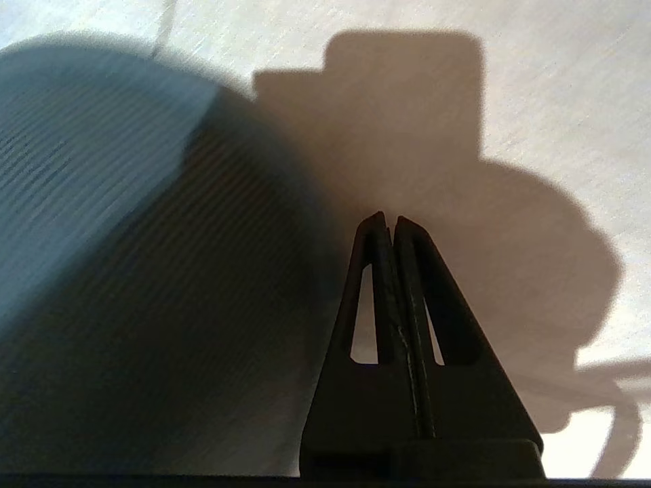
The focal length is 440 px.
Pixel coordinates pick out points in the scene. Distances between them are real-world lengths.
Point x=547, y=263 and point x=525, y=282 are 0.8 centimetres apart.
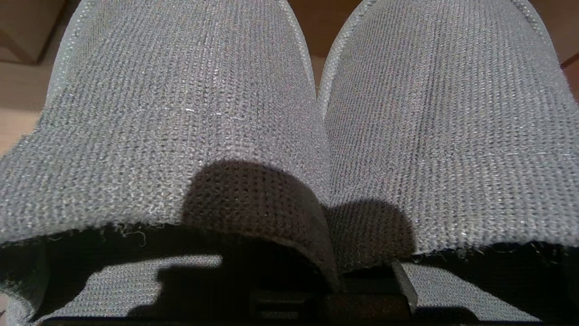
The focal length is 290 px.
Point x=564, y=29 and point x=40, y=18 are 117.6 centimetres apart.
